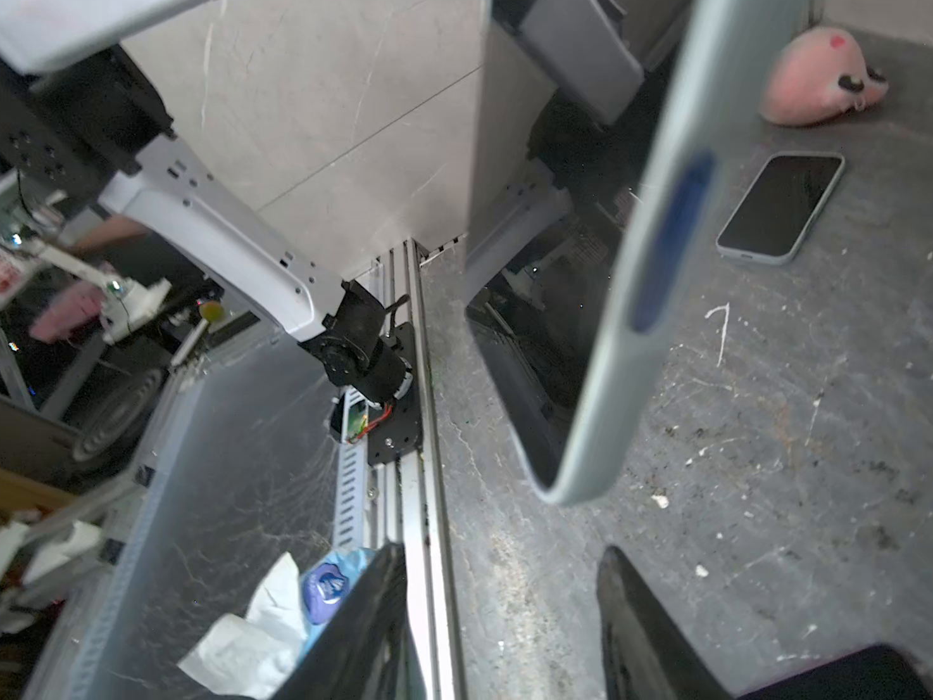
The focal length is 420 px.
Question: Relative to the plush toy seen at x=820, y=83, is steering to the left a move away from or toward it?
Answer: away from

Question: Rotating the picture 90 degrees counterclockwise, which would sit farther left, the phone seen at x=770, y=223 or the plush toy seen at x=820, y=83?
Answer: the plush toy

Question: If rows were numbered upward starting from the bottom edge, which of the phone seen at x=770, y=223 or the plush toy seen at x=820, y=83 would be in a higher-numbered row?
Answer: the plush toy

